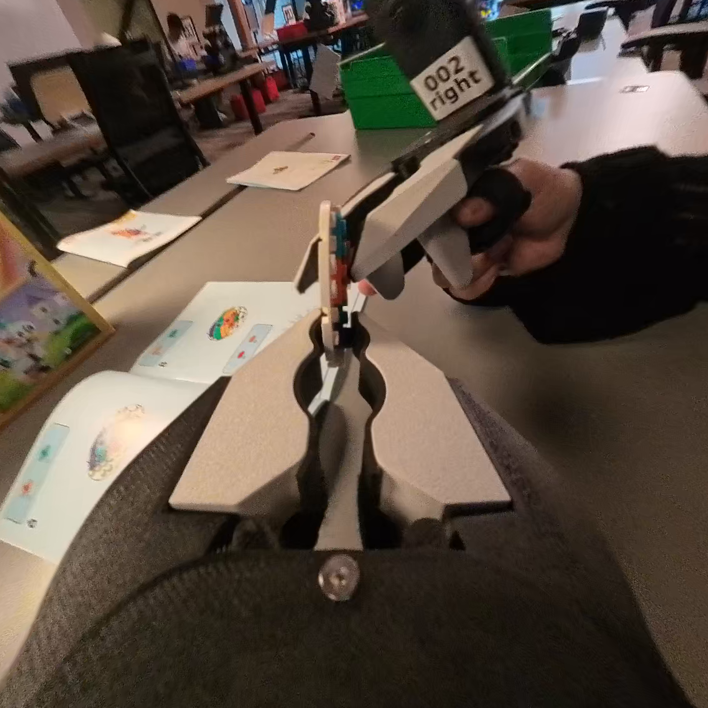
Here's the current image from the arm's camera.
Looking at the green bin at (x=381, y=89) and the open instruction booklet at (x=186, y=350), the camera sits closer to the open instruction booklet.
In this image, the depth of point (x=670, y=115) is roughly 0.427 m.
The picture puts the grey desk at (x=572, y=402) at a depth of 0.188 m.
Measured point to point, the grey desk at (x=572, y=402) and the green bin at (x=381, y=89) are 0.596 m apart.
Taking point (x=504, y=497) as the reference, point (x=375, y=103) is farther away by 0.509 m.
